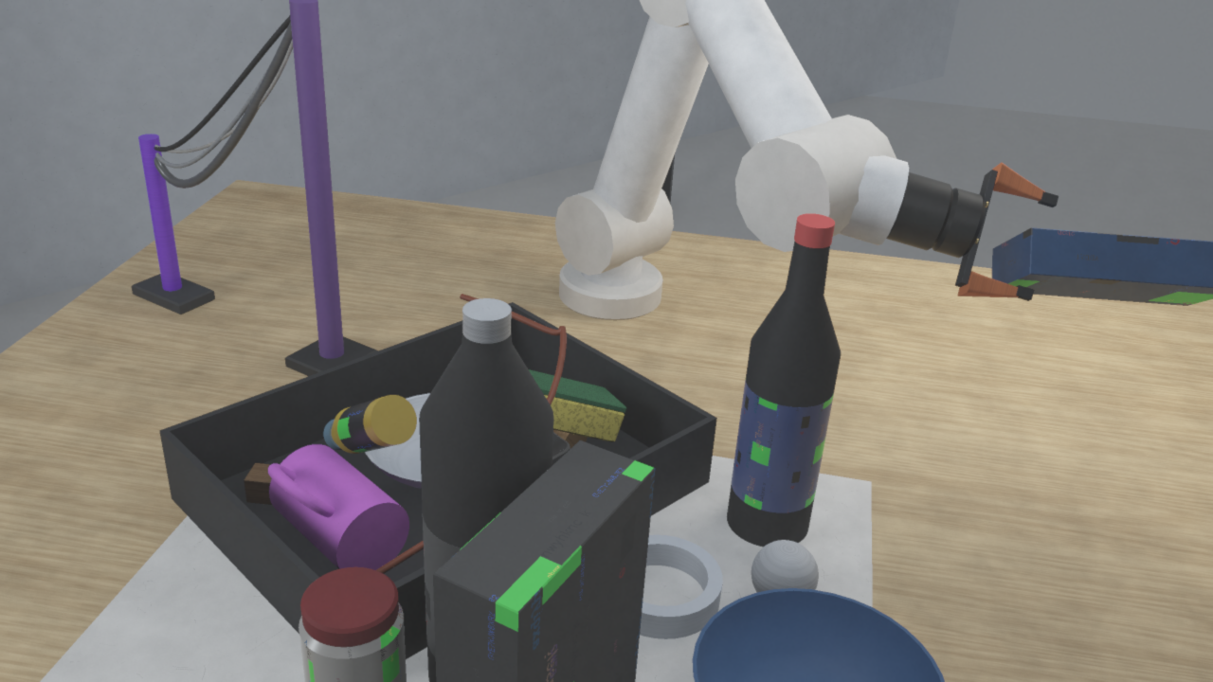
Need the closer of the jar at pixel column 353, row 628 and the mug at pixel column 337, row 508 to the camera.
jar
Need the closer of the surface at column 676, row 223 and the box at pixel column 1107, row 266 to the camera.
box at pixel column 1107, row 266
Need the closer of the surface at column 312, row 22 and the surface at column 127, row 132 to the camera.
surface at column 312, row 22
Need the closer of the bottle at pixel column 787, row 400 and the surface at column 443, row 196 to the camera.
bottle at pixel column 787, row 400
